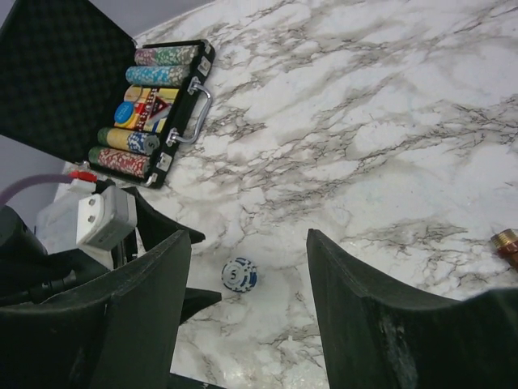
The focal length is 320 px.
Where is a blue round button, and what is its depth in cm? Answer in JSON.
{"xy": [123, 115], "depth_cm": 63.9}
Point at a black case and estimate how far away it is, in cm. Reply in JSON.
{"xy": [67, 57], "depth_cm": 60.0}
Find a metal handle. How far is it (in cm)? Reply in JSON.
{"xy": [173, 137], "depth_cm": 56.2}
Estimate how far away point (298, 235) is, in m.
0.426
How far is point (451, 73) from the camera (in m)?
0.396
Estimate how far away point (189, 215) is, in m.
0.527
